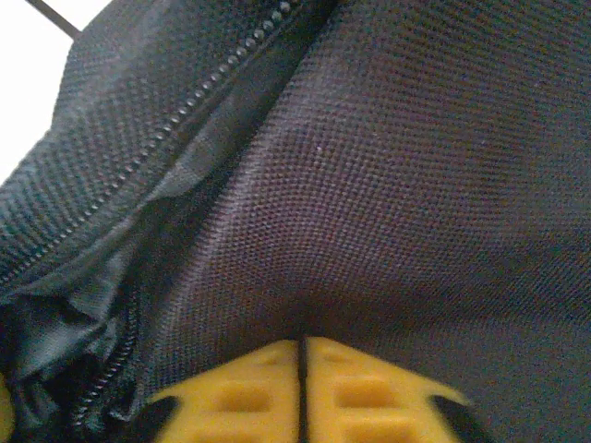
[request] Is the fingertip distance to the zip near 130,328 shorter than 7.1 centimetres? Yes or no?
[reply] Yes
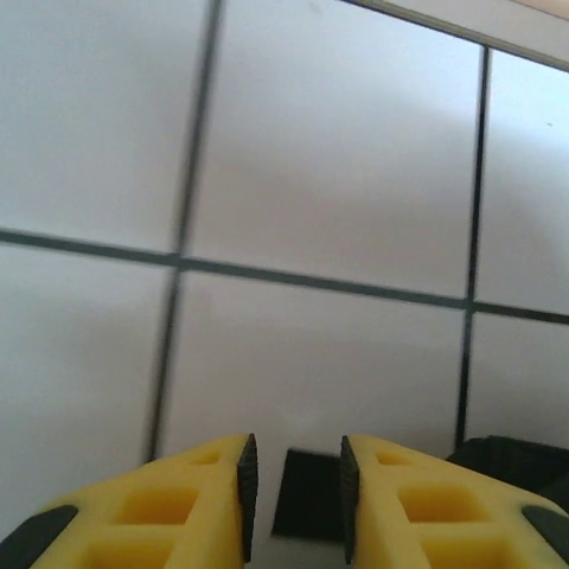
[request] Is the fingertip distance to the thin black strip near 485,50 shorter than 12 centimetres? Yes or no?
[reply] No
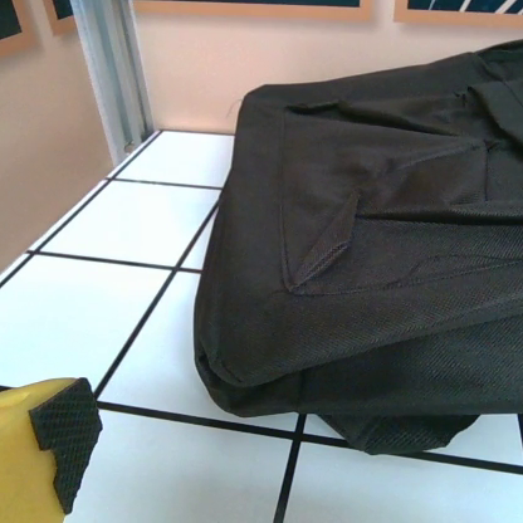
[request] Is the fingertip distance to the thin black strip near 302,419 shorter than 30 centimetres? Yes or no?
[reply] Yes
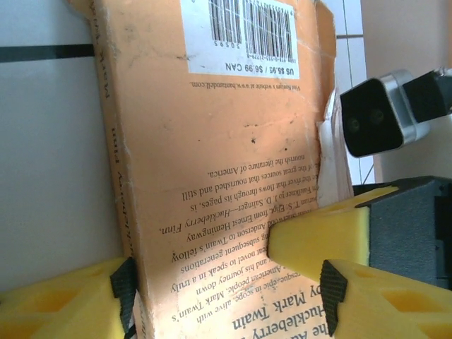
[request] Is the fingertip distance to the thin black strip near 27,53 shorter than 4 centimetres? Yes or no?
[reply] No
